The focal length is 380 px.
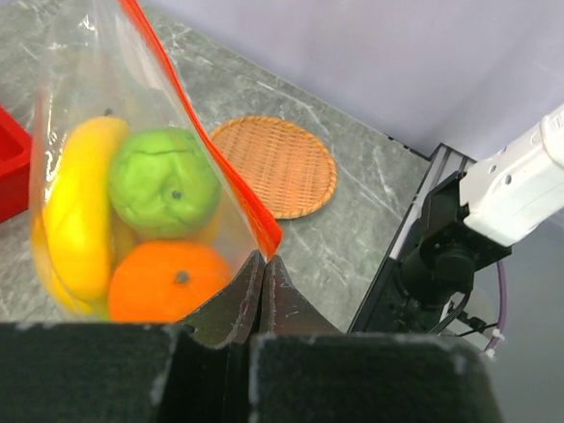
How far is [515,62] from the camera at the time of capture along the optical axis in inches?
19.93

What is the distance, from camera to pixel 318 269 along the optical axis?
0.435 metres

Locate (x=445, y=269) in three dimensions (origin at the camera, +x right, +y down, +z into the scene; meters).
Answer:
(0.149, 0.053, 0.342)

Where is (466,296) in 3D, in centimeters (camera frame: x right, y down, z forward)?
(19.8, 9.0, 40.0)

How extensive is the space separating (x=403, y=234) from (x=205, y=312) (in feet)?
1.451

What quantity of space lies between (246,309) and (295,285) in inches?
13.15

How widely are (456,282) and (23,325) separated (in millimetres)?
370

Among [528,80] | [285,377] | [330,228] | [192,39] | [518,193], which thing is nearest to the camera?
[285,377]

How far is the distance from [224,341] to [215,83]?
59.0 centimetres

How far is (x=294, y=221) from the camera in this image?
0.469 meters

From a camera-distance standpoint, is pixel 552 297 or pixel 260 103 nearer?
pixel 552 297

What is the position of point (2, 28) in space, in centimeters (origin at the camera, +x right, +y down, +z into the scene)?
(-42.1, -27.5, 56.9)

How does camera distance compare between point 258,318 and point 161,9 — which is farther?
point 161,9

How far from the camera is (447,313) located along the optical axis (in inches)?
16.78

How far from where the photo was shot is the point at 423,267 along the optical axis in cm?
38.7

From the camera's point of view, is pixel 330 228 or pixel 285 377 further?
pixel 330 228

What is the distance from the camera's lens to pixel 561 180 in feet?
0.875

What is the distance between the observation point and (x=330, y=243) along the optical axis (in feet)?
1.516

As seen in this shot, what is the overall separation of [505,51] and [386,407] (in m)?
0.602

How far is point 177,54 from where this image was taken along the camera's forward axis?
0.627m

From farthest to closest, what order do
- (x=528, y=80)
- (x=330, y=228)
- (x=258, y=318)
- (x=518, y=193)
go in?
(x=528, y=80) → (x=330, y=228) → (x=518, y=193) → (x=258, y=318)

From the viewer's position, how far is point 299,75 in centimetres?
68.0

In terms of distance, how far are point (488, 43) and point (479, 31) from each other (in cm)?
2.1
